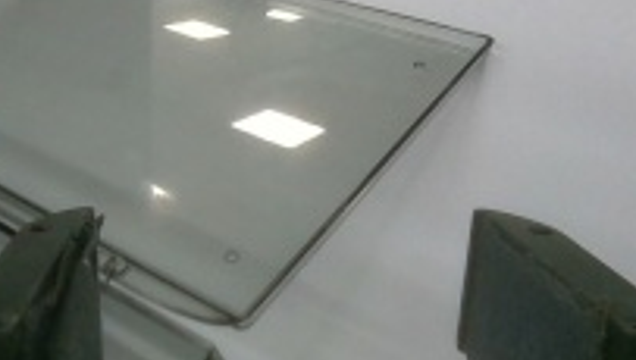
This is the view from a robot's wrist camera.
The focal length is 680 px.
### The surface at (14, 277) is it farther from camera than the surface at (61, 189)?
no

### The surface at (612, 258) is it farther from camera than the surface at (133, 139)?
no

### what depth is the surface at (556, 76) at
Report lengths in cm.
20.4 cm

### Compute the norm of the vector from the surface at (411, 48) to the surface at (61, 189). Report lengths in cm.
11.9 cm

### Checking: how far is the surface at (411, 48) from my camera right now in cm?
21.9 cm

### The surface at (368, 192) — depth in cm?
19.1 cm

